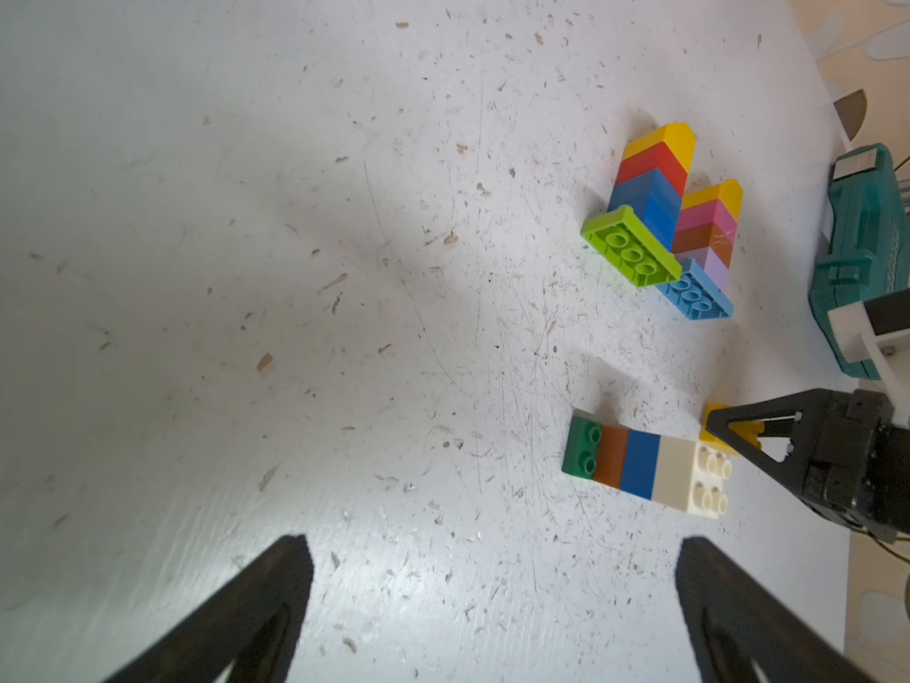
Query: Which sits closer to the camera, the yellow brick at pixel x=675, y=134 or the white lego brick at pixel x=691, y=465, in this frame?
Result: white lego brick
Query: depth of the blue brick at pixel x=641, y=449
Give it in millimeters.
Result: 202
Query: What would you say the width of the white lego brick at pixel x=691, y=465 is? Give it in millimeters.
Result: 36
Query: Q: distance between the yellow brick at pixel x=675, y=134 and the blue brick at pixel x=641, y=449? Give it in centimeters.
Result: 18.8
